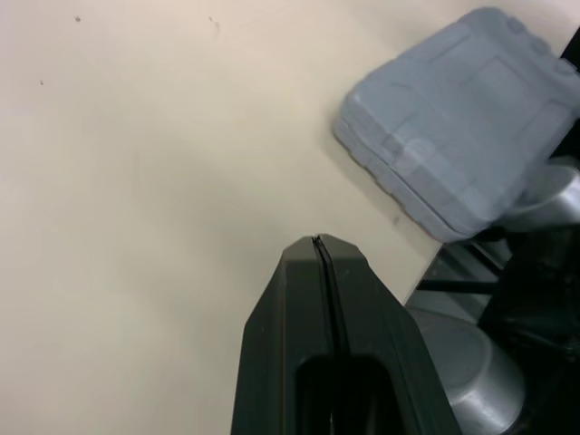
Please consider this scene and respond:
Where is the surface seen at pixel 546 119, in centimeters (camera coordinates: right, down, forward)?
(17.3, -6.9, 23.6)

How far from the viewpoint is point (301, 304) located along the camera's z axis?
6.4 cm

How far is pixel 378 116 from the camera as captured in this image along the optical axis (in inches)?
7.98

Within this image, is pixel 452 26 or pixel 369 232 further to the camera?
pixel 452 26

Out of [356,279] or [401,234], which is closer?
[356,279]

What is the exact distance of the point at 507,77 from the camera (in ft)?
0.801

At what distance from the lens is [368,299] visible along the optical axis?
65 mm

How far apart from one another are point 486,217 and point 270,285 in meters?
0.169

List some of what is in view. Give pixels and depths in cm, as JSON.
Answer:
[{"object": "case", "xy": [462, 153], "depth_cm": 20.5}]

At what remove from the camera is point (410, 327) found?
0.062m

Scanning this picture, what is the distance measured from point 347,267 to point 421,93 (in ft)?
0.596

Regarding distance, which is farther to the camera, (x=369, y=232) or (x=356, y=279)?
(x=369, y=232)

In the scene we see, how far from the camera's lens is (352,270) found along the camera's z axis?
0.232 ft

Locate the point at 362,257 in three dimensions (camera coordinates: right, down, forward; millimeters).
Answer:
(15, 8, 75)

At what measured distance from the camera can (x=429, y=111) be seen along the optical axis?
211 millimetres

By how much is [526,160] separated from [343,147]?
0.372 ft

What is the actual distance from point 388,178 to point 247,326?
0.170m

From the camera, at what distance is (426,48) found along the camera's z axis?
233 millimetres
